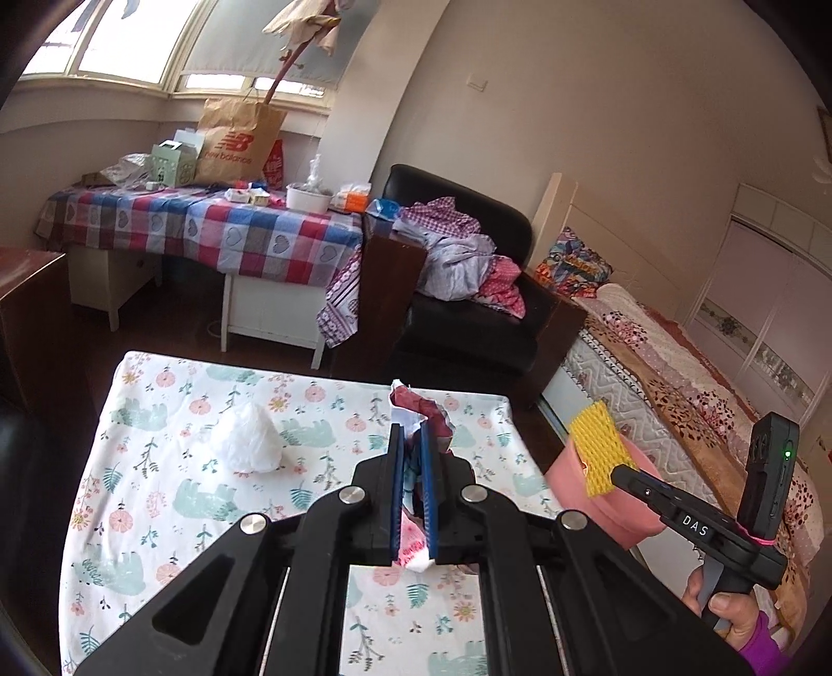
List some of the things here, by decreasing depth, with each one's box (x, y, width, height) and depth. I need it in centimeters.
1. colorful pillow: [535, 226, 78, 71], 154.0 cm
2. pile of clothes: [317, 197, 209, 150], 114.2 cm
3. black leather armchair: [383, 164, 203, 240], 110.8 cm
4. white plastic container: [286, 185, 45, 29], 95.8 cm
5. brown paper bag: [194, 98, 93, 86], 87.4 cm
6. plaid tablecloth: [35, 188, 327, 100], 73.5 cm
7. pink bucket: [545, 436, 120, 113], 28.9 cm
8. white cotton ball: [210, 402, 75, 71], 22.9 cm

